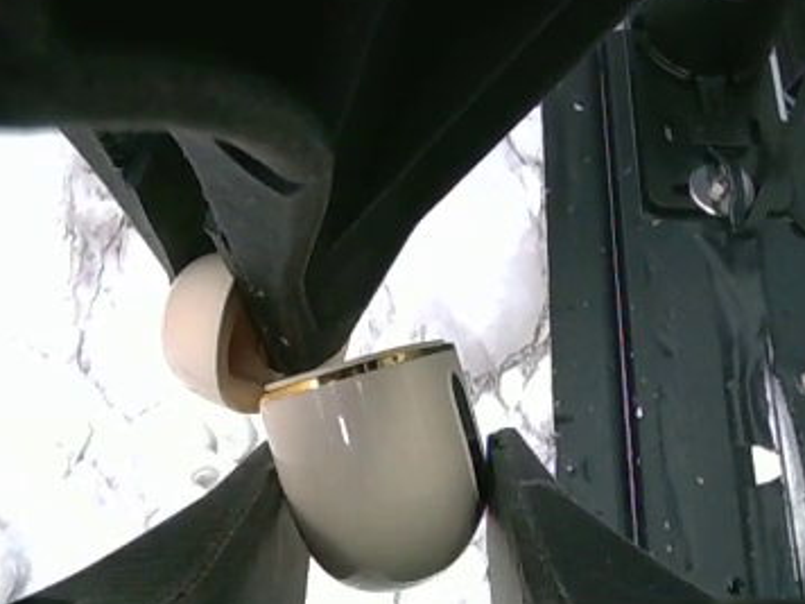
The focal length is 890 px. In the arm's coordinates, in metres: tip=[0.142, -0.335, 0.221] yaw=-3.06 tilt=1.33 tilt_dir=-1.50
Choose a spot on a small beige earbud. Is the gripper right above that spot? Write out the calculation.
Small beige earbud: at (374, 442)
Where the gripper would land: (400, 450)
Offset right in the image ≈ -0.003 m
Offset up in the image ≈ -0.011 m
Image right, in the arm's axes = (cos(yaw), sin(yaw)) = (cos(-3.06), sin(-3.06)) = (-0.997, -0.082)
Image up, in the arm's axes = (-sin(yaw), cos(yaw)) = (0.082, -0.997)
Move = offset right × image right + offset up × image up = -0.003 × (-0.997, -0.082) + (-0.011) × (0.082, -0.997) = (0.002, 0.011) m
New position = tip + move = (0.142, -0.335) + (0.002, 0.011) = (0.144, -0.324) m
Length of the move = √(0.002² + 0.011²) = 0.011 m
Lined up (within 0.02 m)? 0.011 < 0.02, so yes
